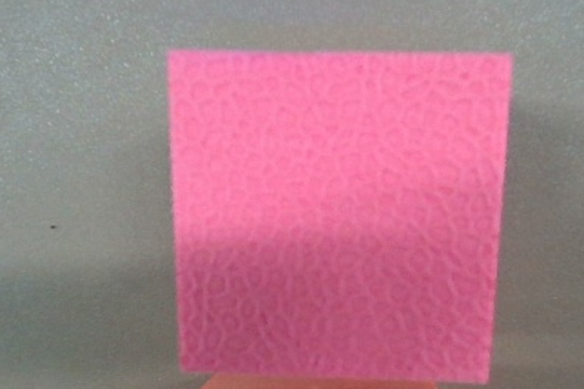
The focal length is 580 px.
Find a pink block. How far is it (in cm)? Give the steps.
Location: (339, 176)
Edges: (174, 214), (498, 217)
Size in pixels = √((498 − 174)² + (217 − 214)²) = 324 px
Actual size ≈ 5.7 cm
Distance = focal length × actual size ÷ size in pixels = 580 × 5.7 ÷ 324 = 10.2 cm
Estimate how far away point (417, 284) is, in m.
0.103
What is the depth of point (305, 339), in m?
0.105
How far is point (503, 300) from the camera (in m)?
0.162
